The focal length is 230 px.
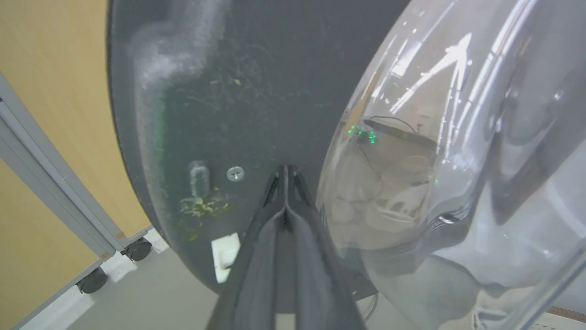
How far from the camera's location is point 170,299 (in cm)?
57.0

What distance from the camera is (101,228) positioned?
0.503m

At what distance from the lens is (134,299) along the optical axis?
579 mm

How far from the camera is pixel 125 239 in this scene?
557 mm
